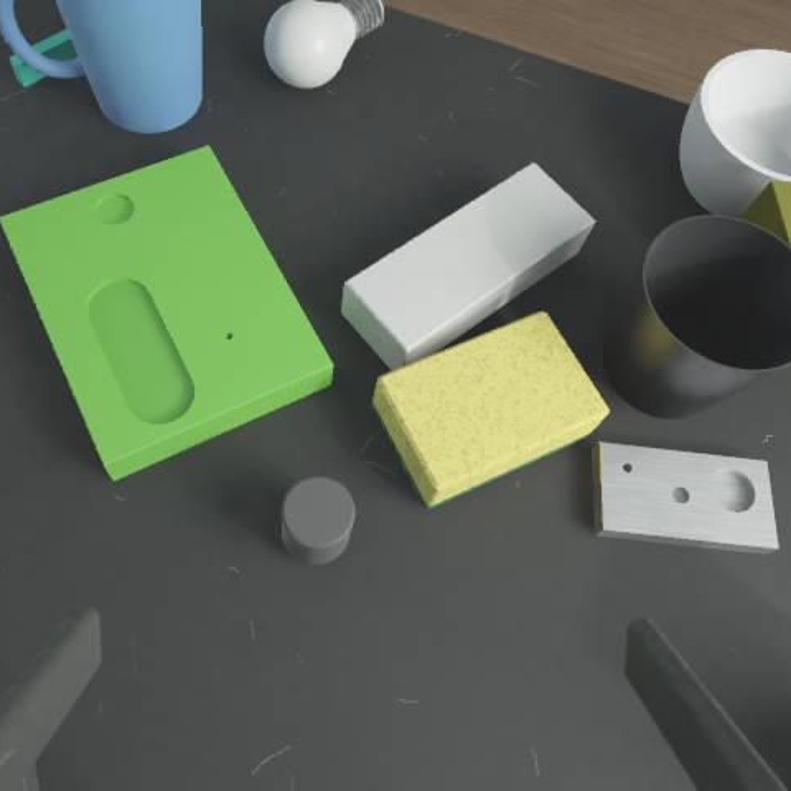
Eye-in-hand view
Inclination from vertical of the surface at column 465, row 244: 90°
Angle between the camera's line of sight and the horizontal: 65°
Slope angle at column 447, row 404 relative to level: 0°
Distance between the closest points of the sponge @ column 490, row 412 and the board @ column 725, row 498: 7 mm
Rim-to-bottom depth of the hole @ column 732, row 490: 6 mm
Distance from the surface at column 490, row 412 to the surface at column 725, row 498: 137 mm
